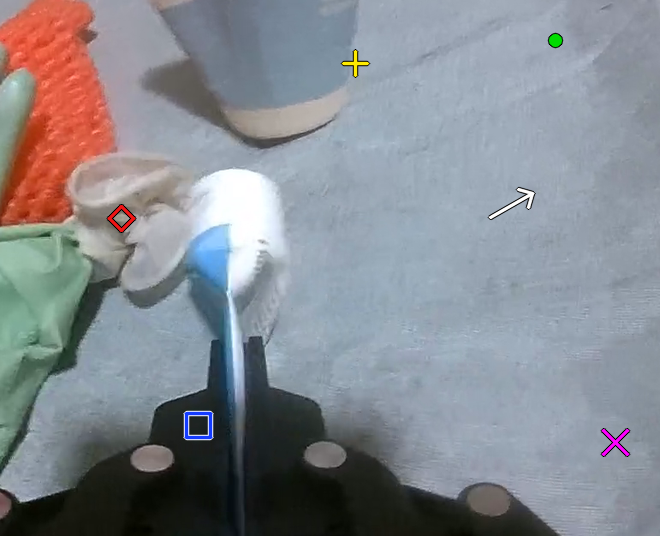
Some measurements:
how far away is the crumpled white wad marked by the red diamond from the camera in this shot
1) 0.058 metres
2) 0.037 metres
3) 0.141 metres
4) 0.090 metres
3

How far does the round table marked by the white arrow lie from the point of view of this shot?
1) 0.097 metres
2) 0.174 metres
2

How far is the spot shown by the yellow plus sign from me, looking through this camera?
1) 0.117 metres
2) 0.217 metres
2

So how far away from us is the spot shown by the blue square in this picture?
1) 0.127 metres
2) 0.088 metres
2

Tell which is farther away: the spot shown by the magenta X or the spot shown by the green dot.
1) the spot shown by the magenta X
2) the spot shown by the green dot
2

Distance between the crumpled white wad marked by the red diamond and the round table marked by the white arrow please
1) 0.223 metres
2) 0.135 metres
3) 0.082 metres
2

